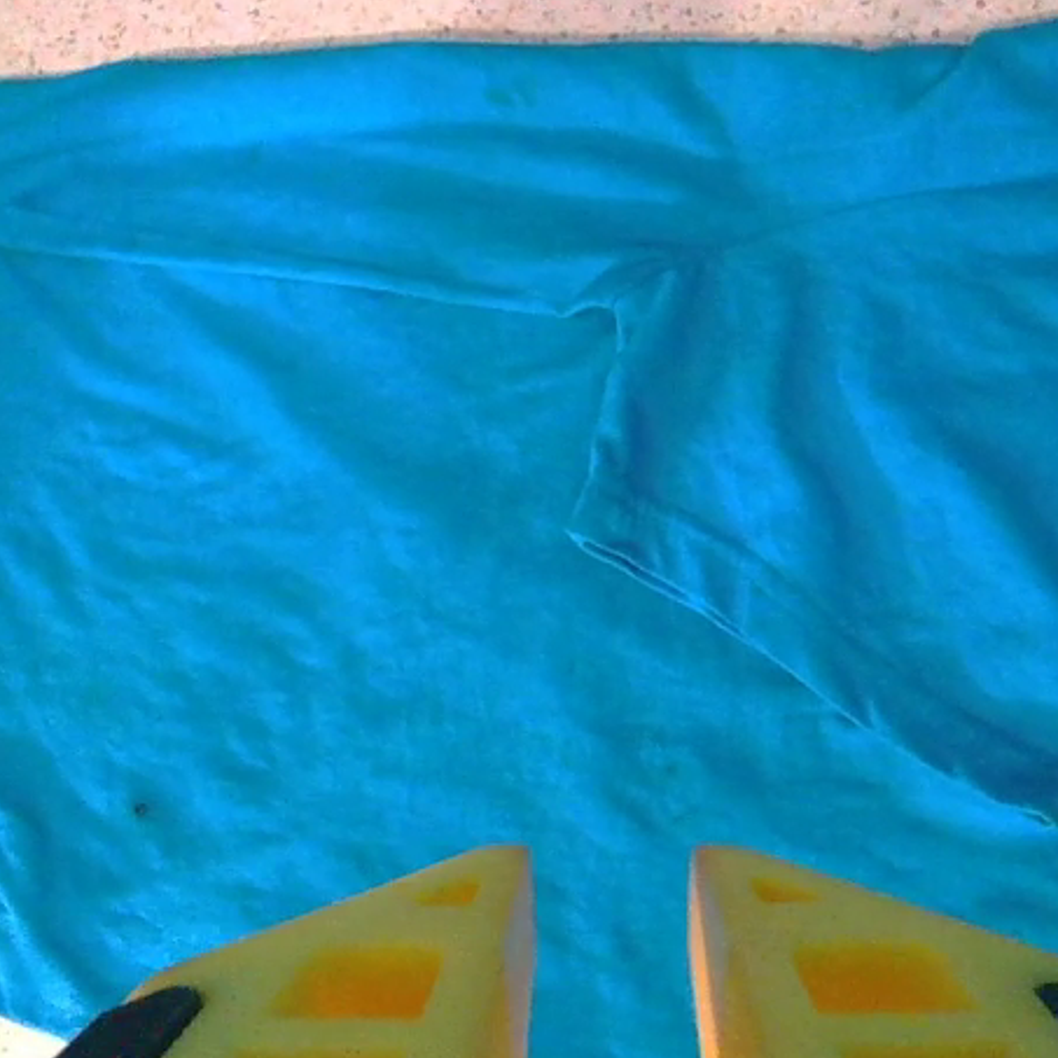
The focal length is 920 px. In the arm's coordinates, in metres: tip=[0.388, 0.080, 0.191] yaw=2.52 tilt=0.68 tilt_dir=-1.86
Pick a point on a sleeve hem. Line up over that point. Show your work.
Sleeve hem: at (781, 648)
Where the gripper would land: (763, 777)
Gap right in the image ≈ 0.007 m
Gap up in the image ≈ 0.035 m
Image right, in the arm's axes = (cos(yaw), sin(yaw)) = (cos(2.52), sin(2.52)) = (-0.813, 0.582)
Image up, in the arm's axes = (-sin(yaw), cos(yaw)) = (-0.582, -0.813)
Move = gap right × image right + gap up × image up = 0.007 × (-0.813, 0.582) + 0.035 × (-0.582, -0.813) = (-0.026, -0.024) m
New position = tip + move = (0.388, 0.080) + (-0.026, -0.024) = (0.362, 0.056) m
Length of the move = √((-0.026)² + (-0.024)²) = 0.035 m
Lined up before moving (within 0.02 m)? 0.035 ≥ 0.02, so no
